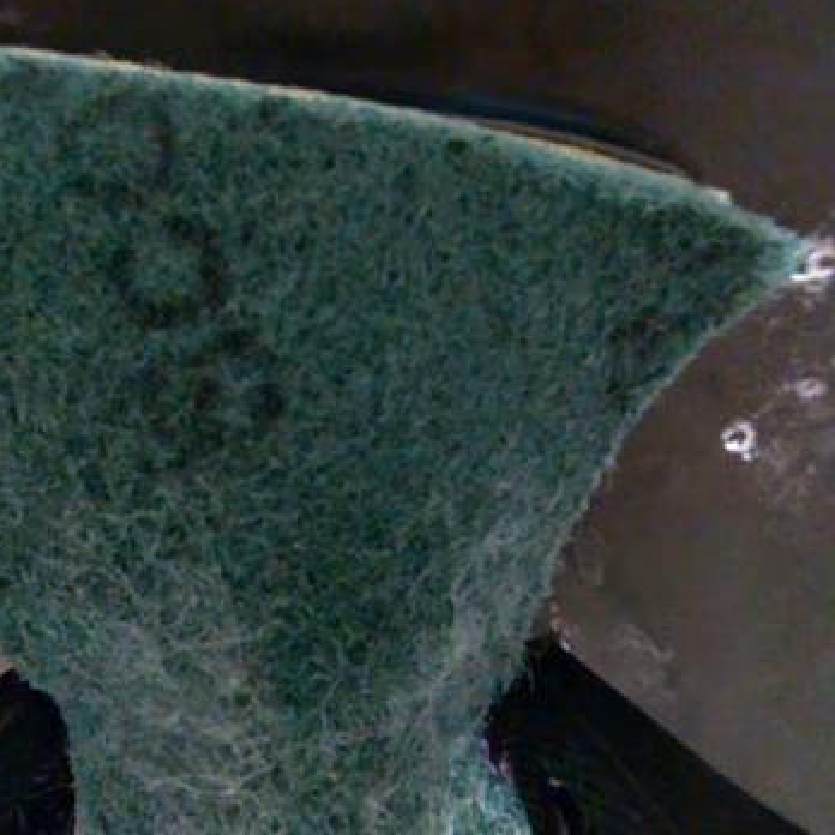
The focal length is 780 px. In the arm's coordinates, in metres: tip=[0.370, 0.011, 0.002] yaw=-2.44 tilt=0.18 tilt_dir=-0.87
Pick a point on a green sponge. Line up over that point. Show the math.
Green sponge: pixel (301, 320)
Where the gripper would land: (296, 679)
Offset right in the picture ~ 0.000 m
Offset up in the picture ~ 0.047 m
Picture right, in the arm's axes = (cos(yaw), sin(yaw)) = (cos(-2.44), sin(-2.44)) = (-0.764, -0.645)
Picture up, in the arm's axes = (-sin(yaw), cos(yaw)) = (0.645, -0.764)
Move = offset right * picture right + offset up * picture up = 0.000 * (-0.764, -0.645) + 0.047 * (0.645, -0.764) = (0.030, -0.036) m
Goal = tip + move = (0.370, 0.011) + (0.030, -0.036) = (0.400, -0.025) m
Distance to move = sqrt(0.030**2 + (-0.036)**2) = 0.047 m
Lined up before the move (within 0.02 m)? 0.047 >= 0.02, so no
